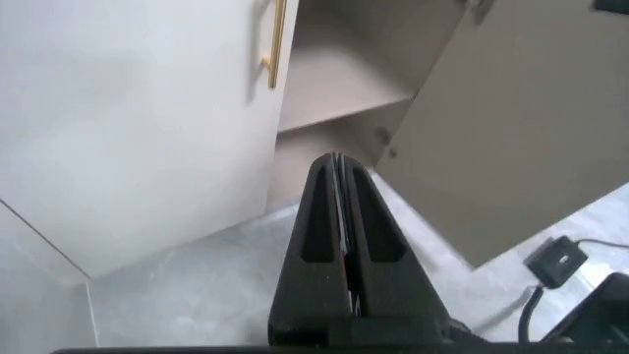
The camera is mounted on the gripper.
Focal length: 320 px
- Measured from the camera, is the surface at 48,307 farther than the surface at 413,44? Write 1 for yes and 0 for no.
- 0
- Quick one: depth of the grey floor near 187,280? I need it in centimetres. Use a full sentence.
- The camera sees the grey floor near 187,280 at a depth of 76.3 cm.
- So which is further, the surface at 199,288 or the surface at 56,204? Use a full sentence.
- Given the surface at 199,288 and the surface at 56,204, the farther one from the lens is the surface at 199,288.
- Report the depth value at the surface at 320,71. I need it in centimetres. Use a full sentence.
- The distance from the camera to the surface at 320,71 is 71.6 cm.
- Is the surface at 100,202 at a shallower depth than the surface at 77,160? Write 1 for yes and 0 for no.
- 0
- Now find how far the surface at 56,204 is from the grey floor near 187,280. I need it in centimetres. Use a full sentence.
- The direct distance between the grey floor near 187,280 and the surface at 56,204 works out to 39.8 cm.
